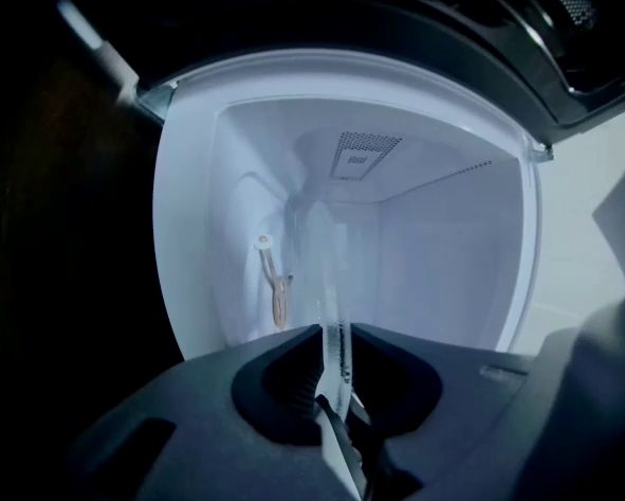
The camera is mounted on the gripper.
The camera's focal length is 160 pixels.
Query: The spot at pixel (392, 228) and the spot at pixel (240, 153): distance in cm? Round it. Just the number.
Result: 25
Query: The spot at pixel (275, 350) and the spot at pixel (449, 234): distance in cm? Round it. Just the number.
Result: 18
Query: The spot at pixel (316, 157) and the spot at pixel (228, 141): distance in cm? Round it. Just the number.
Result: 10
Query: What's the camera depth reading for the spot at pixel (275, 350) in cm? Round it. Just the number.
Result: 7
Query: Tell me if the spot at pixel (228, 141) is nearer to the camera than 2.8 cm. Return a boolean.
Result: False
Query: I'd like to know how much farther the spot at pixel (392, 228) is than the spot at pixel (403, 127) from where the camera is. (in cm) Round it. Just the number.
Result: 19
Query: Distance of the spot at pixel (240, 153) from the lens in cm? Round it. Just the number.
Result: 8
